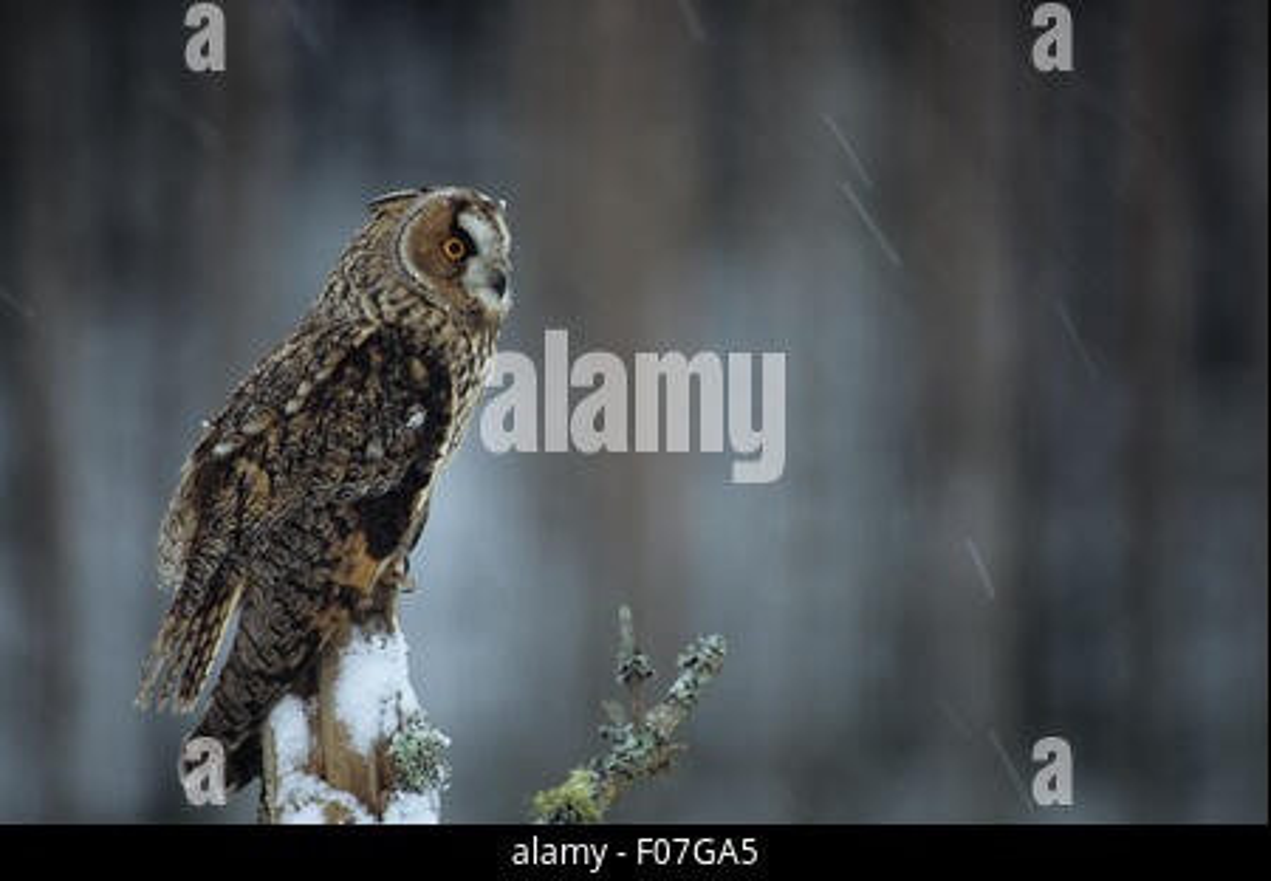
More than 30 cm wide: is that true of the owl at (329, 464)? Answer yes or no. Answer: no
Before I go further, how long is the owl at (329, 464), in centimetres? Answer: about 33.0 cm
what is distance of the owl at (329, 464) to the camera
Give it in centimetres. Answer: about 102.1 cm
